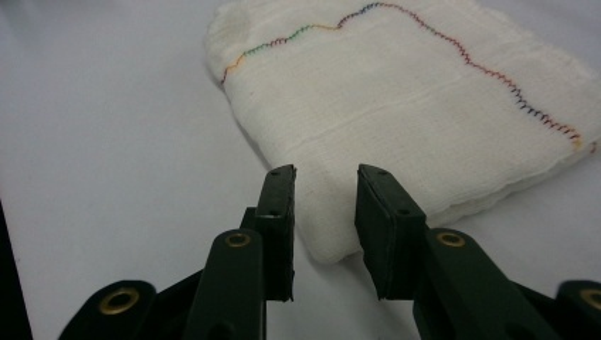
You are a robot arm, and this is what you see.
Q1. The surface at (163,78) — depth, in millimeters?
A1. 176 mm

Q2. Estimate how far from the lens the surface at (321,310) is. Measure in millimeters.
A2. 111 mm

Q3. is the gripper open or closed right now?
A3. it's open, with a gap between the fingers.

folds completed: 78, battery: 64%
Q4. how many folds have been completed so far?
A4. 78 folds

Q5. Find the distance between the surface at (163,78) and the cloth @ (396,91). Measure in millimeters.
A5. 128 mm

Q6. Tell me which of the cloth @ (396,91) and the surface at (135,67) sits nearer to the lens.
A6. The cloth @ (396,91)

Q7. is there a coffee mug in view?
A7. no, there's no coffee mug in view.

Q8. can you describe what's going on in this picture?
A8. a folded white cloth with a wavy line of multicolored stitching lies on a pale, plain surface. two black gripper fingers reach in from the bottom of the view, near one corner of the cloth.

